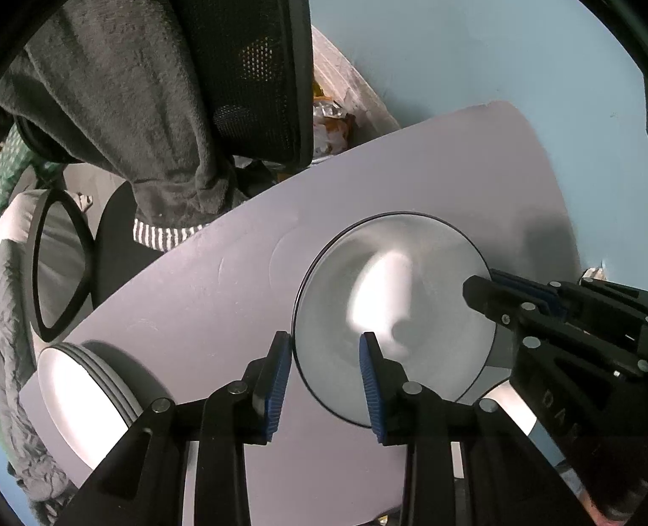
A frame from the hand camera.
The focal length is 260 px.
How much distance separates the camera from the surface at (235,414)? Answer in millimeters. Roughly 64mm
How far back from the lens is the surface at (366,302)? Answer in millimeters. Roughly 163mm
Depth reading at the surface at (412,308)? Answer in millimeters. Roughly 162mm
